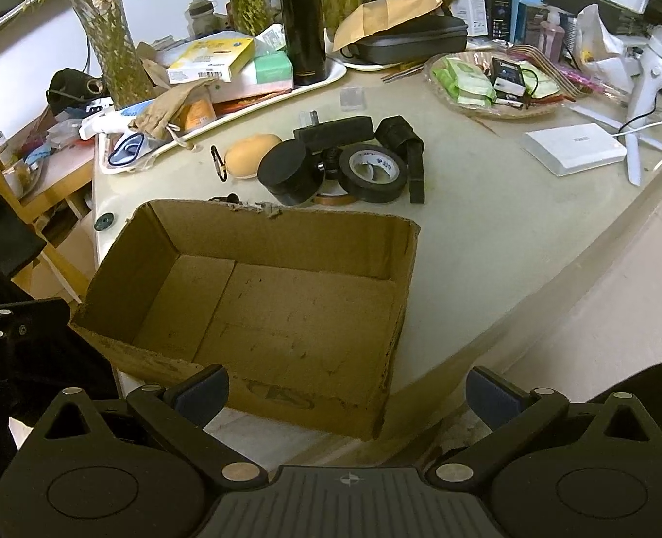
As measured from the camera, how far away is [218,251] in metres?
0.325

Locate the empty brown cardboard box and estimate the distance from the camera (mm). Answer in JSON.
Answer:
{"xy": [276, 303], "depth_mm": 297}

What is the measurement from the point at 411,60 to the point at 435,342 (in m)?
0.502

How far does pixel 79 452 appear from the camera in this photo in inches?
2.03

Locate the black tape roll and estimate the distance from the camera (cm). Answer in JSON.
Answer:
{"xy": [372, 172], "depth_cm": 37.0}

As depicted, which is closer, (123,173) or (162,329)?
(162,329)

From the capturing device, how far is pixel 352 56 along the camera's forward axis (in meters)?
0.606

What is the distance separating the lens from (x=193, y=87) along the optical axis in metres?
0.430

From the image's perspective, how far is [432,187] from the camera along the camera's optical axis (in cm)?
37.6

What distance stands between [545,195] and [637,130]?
0.831ft

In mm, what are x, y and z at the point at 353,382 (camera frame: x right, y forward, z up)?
(16, 251, -81)

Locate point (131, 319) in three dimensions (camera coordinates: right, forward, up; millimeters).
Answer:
(-175, 282, -42)

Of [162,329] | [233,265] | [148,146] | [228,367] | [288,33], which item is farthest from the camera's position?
[288,33]

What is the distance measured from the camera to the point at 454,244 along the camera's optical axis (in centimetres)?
32.7

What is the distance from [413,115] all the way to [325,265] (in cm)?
29.7

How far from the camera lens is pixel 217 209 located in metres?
0.281

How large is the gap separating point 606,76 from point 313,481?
76.8 cm

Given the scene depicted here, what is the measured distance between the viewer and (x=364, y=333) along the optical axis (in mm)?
274

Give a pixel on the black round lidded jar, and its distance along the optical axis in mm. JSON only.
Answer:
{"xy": [291, 175], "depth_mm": 329}

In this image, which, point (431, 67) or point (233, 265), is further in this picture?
point (431, 67)
